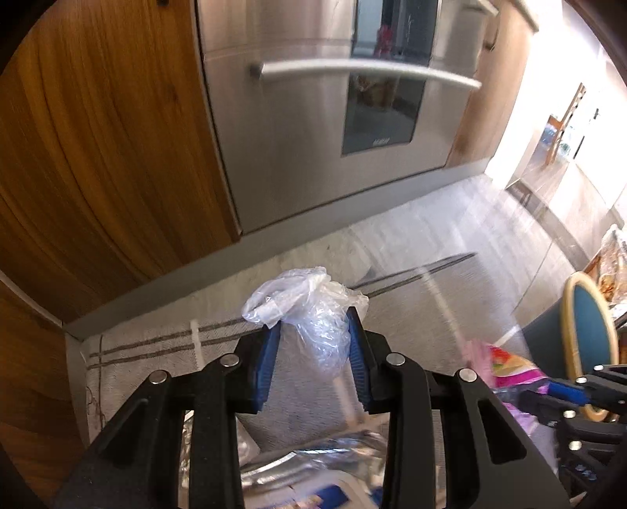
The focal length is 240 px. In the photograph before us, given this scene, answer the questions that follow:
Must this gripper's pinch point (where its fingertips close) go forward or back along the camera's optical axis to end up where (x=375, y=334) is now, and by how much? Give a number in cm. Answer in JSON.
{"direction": "back", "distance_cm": 3.9}

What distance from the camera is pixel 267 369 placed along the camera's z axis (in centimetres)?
8.1

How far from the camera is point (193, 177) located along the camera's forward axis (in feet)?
0.956

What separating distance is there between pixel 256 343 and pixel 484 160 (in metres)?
1.049

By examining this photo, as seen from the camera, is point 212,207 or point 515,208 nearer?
point 212,207

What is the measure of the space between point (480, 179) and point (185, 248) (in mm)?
1044

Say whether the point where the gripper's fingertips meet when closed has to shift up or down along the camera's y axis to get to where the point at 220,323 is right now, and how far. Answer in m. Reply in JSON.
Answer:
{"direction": "down", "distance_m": 0.028}

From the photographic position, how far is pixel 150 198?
0.895ft

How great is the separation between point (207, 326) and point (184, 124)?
9.13 inches

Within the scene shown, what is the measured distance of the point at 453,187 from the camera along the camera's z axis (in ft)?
2.377

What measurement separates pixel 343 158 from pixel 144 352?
416 mm

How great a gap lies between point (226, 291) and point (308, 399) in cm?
36.2

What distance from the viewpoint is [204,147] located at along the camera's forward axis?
0.268m

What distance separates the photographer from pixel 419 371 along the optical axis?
6.7 cm

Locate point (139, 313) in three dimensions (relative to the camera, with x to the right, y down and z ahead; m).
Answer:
(-0.376, 0.123, 0.425)

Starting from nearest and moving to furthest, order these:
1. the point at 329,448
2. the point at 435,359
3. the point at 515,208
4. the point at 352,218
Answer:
the point at 329,448 < the point at 435,359 < the point at 352,218 < the point at 515,208

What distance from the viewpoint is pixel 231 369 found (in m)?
0.072

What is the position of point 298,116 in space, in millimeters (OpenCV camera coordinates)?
(-17, -199, 299)

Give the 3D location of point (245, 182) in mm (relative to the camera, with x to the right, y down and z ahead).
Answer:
(-98, -113, 347)

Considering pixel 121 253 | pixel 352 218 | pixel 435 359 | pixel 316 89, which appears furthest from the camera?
pixel 352 218

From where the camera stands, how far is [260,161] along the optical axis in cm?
33.1

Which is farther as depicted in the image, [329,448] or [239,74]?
[239,74]

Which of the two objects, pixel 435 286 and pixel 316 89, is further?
pixel 316 89

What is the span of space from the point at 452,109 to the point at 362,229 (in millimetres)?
391

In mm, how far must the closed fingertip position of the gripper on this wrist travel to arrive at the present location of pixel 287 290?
31

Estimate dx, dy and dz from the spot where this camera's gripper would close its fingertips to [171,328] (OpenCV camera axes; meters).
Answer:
(-0.140, 0.037, 0.075)

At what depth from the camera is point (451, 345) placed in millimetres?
200
